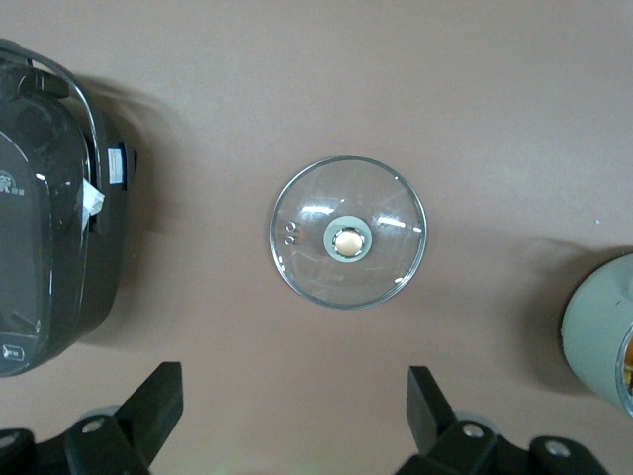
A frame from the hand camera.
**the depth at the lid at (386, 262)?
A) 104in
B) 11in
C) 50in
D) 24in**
D

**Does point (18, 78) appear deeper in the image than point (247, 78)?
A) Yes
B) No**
B

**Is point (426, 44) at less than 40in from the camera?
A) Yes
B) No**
A

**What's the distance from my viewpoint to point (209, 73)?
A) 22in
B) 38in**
A

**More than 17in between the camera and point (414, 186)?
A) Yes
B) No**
A

